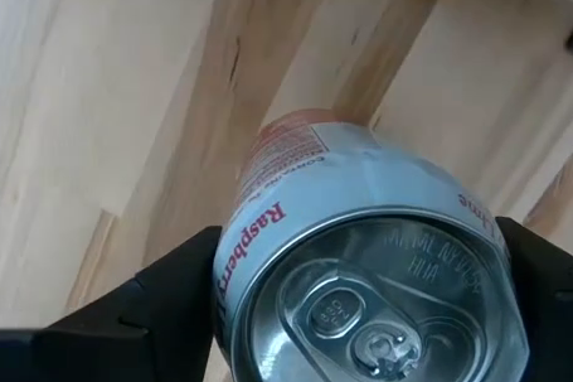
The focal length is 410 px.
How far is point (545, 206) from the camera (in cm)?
19.1
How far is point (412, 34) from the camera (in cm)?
17.6
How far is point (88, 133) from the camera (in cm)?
20.0
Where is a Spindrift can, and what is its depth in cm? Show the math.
Pixel: (363, 285)
Edge pixels: (217, 254), (506, 254)
Apparent size = 506 − 217 = 289 px
Physical size ≈ 5.5 cm
Distance from the camera = focal length × physical size ÷ apparent size = 410 × 5.5 ÷ 289 = 7.8 cm
